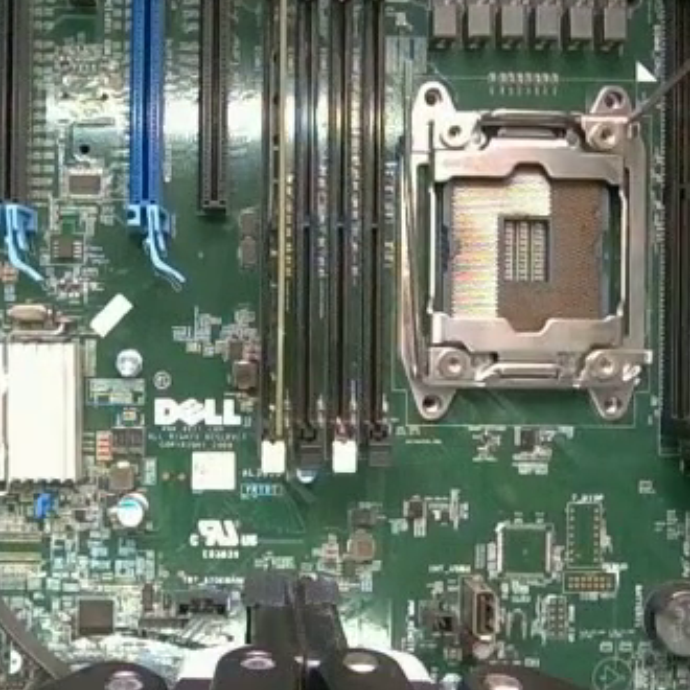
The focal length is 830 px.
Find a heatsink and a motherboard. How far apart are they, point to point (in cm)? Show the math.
Heatsink: pixel (3, 400), depth: about 24.8 cm
Motherboard: pixel (318, 270), depth: about 25.2 cm
Difference across the image: about 10.3 cm
Depth difference = 25.2 - 24.8 = 0.4 cm
Straight-line distance = sqrt(difference across the image^2 + depth difference^2) = sqrt(10.3^2 + 0.4^2) = 10.3 cm
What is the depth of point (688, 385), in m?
0.25
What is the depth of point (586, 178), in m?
0.25
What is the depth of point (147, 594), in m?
0.25
